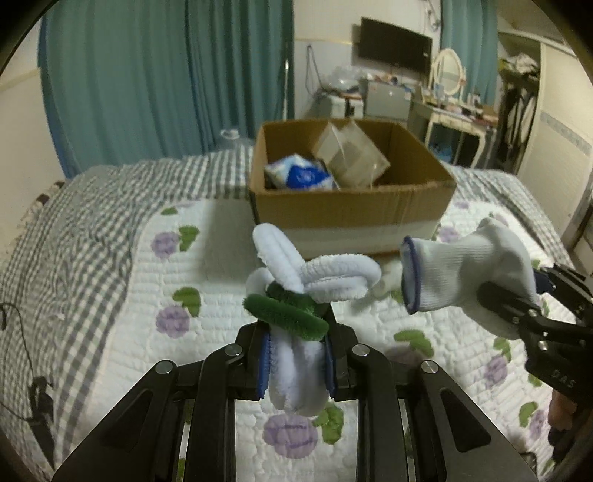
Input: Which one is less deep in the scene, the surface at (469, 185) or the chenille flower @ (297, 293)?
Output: Pretty sure it's the chenille flower @ (297, 293).
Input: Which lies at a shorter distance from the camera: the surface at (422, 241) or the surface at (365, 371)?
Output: It's the surface at (365, 371).
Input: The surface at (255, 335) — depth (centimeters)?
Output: The surface at (255, 335) sits about 8.8 centimeters away.
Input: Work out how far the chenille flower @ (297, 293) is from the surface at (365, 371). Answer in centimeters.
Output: Around 4.2 centimeters, point to point.
